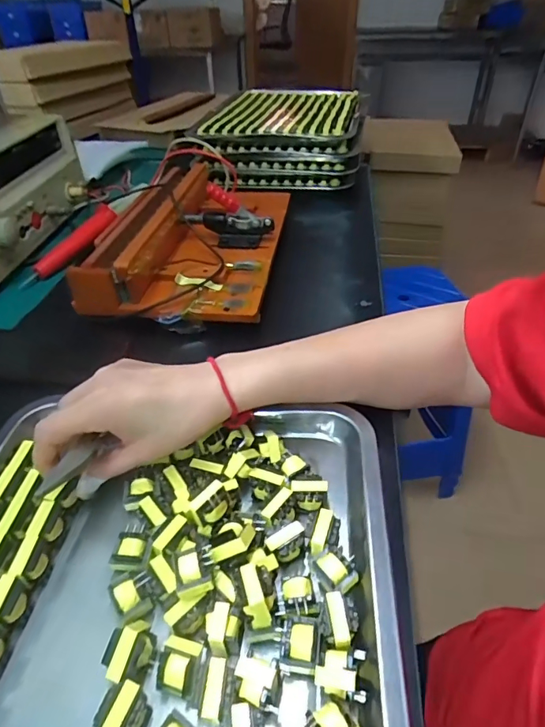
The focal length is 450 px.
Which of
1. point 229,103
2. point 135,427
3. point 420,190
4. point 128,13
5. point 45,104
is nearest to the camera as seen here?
point 135,427

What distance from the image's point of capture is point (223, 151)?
726 mm

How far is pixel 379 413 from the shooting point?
0.377 metres

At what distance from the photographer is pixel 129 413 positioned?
0.290 m

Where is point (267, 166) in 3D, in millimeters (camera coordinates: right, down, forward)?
(-8, -322, 734)

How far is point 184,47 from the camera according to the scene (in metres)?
2.139

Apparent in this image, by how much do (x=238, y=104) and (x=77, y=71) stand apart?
37.5 cm

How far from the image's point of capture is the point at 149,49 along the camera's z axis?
2.292 meters

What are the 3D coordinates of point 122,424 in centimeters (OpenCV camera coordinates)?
(-9.7, 4.0, 29.1)

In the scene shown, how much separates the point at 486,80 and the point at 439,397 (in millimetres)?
2211

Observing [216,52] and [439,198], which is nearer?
[439,198]

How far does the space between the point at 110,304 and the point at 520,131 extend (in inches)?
95.28

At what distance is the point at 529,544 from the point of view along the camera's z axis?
1.024 metres

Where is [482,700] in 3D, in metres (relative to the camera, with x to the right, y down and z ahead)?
(0.149, 0.239, 0.319)

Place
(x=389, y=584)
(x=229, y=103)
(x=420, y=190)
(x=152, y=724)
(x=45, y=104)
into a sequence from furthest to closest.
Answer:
(x=420, y=190), (x=45, y=104), (x=229, y=103), (x=389, y=584), (x=152, y=724)

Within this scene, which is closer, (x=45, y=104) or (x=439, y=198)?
(x=45, y=104)

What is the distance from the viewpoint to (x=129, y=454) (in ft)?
0.999

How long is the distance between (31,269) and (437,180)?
2.835 feet

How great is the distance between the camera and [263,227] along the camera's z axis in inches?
22.54

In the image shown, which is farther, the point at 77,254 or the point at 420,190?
the point at 420,190

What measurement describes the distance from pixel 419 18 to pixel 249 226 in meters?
1.706

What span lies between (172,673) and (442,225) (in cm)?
107.2

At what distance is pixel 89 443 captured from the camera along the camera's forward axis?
291mm
